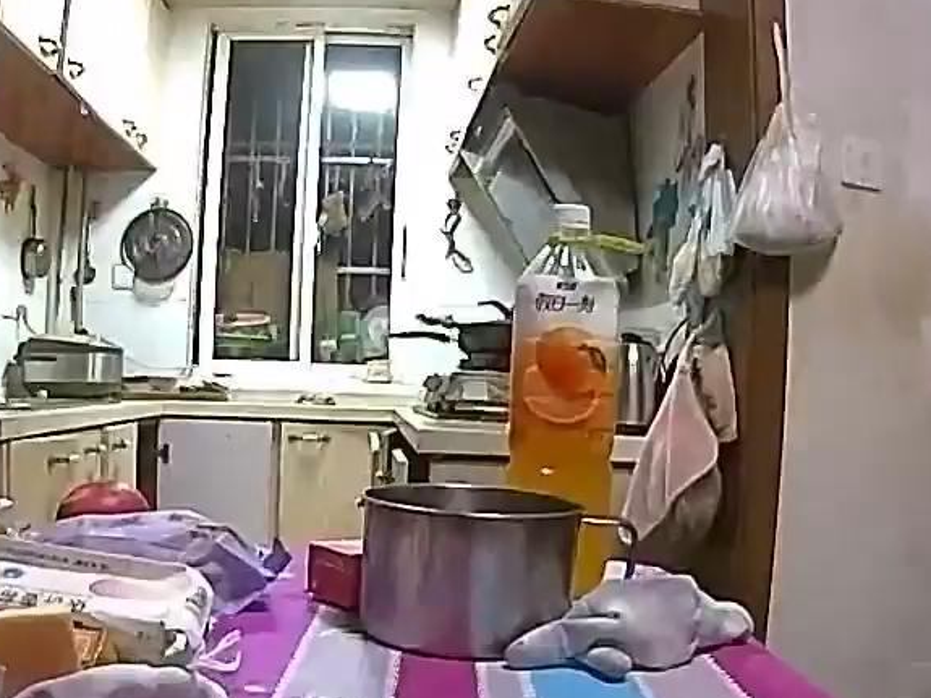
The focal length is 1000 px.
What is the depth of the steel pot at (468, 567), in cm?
59.9
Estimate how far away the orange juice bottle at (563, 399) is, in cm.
75.2
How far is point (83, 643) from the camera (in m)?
0.392
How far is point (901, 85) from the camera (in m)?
1.516
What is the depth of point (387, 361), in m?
3.750
